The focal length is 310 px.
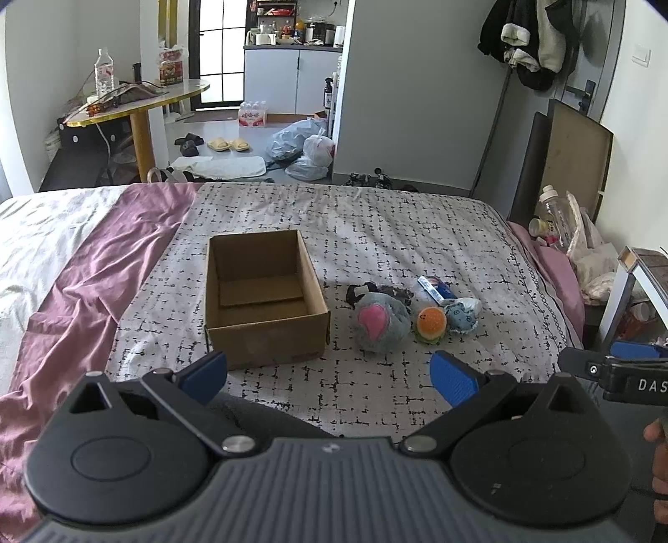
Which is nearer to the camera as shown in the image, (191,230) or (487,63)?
(191,230)

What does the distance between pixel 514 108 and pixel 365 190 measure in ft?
3.98

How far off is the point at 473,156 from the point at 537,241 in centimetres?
108.5

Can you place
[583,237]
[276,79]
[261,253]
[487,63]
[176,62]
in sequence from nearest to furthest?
[261,253]
[583,237]
[176,62]
[487,63]
[276,79]

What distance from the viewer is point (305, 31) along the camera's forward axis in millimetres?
2167

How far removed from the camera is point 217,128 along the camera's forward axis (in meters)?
2.39

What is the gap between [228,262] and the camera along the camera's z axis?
50.2 cm

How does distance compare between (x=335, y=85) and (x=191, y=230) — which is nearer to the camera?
(x=191, y=230)

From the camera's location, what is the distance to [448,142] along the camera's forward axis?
159.3 cm

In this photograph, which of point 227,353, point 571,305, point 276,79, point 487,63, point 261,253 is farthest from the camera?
point 276,79

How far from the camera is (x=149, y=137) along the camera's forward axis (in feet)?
3.06

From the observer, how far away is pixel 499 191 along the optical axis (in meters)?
1.51

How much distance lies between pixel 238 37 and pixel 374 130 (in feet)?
6.83

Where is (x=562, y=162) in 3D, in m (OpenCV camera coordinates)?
(0.755, -0.379, 0.744)

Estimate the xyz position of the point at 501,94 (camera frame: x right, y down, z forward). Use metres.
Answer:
(0.973, -1.047, 1.335)

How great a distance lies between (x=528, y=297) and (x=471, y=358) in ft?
0.81

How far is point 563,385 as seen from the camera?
0.240 ft

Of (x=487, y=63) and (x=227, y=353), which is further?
(x=487, y=63)

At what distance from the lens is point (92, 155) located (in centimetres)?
100.5

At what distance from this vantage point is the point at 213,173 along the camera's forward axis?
1702 millimetres

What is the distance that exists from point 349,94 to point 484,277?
126.7 cm

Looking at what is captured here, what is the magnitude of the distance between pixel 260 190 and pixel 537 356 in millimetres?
738

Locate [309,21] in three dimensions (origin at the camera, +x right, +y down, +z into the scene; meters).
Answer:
(-0.181, -2.370, 2.125)
